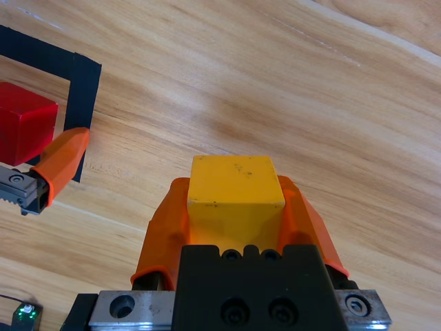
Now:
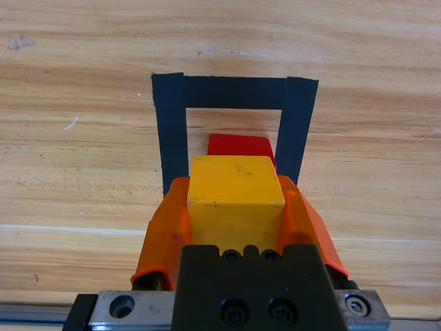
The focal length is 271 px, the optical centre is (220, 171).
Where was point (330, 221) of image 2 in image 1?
[115, 204]
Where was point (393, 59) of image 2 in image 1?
[162, 68]
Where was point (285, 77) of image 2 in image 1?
[73, 52]
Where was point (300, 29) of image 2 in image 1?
[85, 14]
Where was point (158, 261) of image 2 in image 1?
on the gripper
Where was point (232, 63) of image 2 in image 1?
[26, 22]
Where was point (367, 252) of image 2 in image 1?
hidden
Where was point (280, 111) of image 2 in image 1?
[68, 81]
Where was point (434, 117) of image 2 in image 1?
[198, 131]
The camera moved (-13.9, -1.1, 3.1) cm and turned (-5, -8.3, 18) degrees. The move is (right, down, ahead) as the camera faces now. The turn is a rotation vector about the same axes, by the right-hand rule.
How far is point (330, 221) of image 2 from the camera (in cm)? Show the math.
Match in image 1: (115, 204)
Lens distortion: small
Corrected for the turn = (115, 204) rotated by (5, 8.3, -18) degrees = (169, 203)
Disparity in x = 169 − 330 = -161 px
Pixels from centre = 169 − 220 = -51 px
Depth = (focal length × move right − pixels from centre × move ahead) / disparity = (271 × (-13.9) − (-51) × 3.1) / (-161) = (-3766.9 − (-158.1)) / (-161) = -3608.8 / (-161) = 22.4 cm
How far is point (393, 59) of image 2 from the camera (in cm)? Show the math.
Match in image 1: (162, 68)
Lens distortion: small
Corrected for the turn = (162, 68) rotated by (5, 8.3, -18) degrees = (168, 61)
Disparity in x = 168 − 393 = -225 px
Pixels from centre = 168 − 220 = -52 px
Depth = (focal length × move right − pixels from centre × move ahead) / disparity = (271 × (-13.9) − (-52) × 3.1) / (-225) = (-3766.9 − (-161.2)) / (-225) = -3605.7 / (-225) = 16.0 cm
